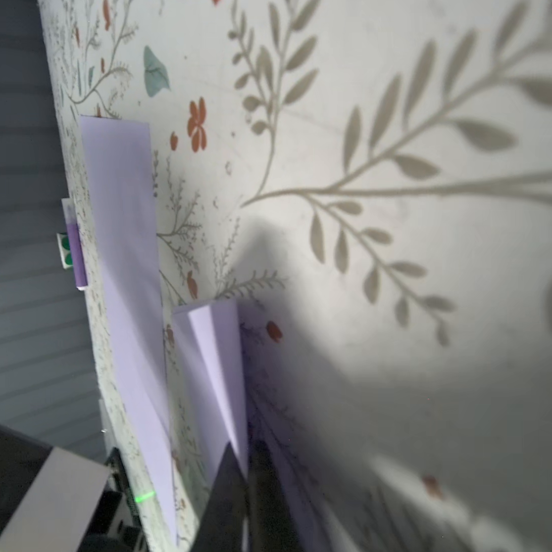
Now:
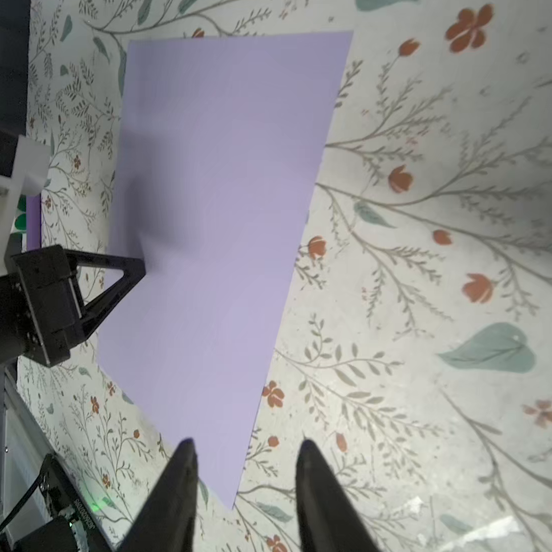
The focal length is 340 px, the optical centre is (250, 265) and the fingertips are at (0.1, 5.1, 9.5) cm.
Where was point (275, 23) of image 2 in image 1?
[120, 103]
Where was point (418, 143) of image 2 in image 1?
[193, 248]
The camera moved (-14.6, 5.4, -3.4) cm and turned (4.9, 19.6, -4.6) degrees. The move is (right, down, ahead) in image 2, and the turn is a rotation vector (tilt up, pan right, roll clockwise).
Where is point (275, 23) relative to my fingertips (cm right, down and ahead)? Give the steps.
In image 1: (120, 103)
Lens distortion: small
Without the rotation = (120, 103) rotated by (-4.9, -19.6, 4.6) degrees = (-14, 91)
Shift in x = -14 - 275 = -289 px
Pixels from centre = -14 - 250 = -264 px
Depth = (focal length * move right - pixels from centre * move ahead) / shift = (340 * (-14.6) - (-264) * (-3.4)) / (-289) = (-4964 - 897.6) / (-289) = -5861.6 / (-289) = 20.3 cm
Right of the camera: about 1.5 cm
Down from the camera: about -13.5 cm
From the fingertips = (right, down, depth) - fingertips = (1.5, -13.5, 20.3) - (0.1, 5.1, 9.5) = (1.4, -18.6, 10.8) cm
Would the fingertips close on that exact spot? no
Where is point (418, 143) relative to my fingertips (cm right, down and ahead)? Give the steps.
In image 1: (193, 248)
Lens distortion: small
Without the rotation = (193, 248) rotated by (-4.9, -19.6, 4.6) degrees = (61, 267)
Shift in x = 61 - 418 = -357 px
Pixels from centre = 61 - 250 = -189 px
Depth = (focal length * move right - pixels from centre * move ahead) / shift = (340 * (-14.6) - (-189) * (-3.4)) / (-357) = (-4964 - 642.6) / (-357) = -5606.6 / (-357) = 15.7 cm
Right of the camera: about 7.8 cm
Down from the camera: about -5.3 cm
From the fingertips = (right, down, depth) - fingertips = (7.8, -5.3, 15.7) - (0.1, 5.1, 9.5) = (7.7, -10.4, 6.2) cm
Would the fingertips close on that exact spot? no
